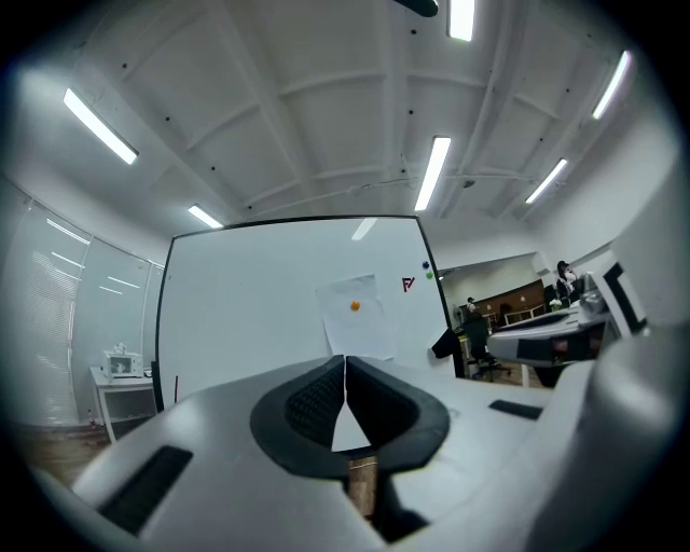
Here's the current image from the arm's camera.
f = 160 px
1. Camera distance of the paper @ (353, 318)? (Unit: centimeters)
I'd say 55.7 centimeters.
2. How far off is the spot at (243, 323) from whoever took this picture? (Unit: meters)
I'd say 0.508 meters.
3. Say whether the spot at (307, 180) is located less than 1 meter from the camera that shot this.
no
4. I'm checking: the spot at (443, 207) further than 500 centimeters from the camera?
no
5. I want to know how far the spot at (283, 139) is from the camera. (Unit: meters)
Looks like 1.938 meters.
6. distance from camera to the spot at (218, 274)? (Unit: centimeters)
Close to 55.5 centimeters.
